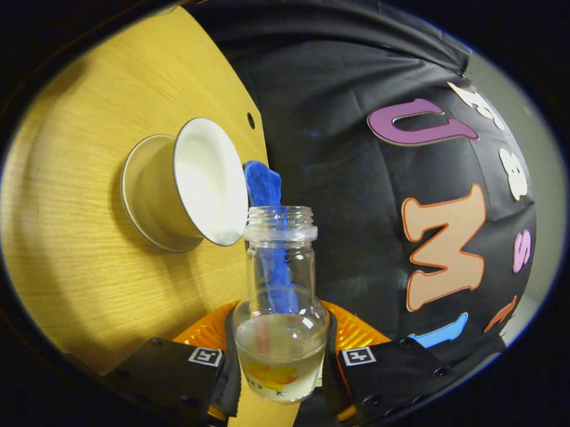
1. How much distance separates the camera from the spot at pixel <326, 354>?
0.062 metres
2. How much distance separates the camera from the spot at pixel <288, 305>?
0.086 metres
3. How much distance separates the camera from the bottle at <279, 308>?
0.085 metres
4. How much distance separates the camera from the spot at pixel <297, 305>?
0.087 metres
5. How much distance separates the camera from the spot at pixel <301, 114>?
0.509 metres
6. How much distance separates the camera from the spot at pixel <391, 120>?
0.444 metres
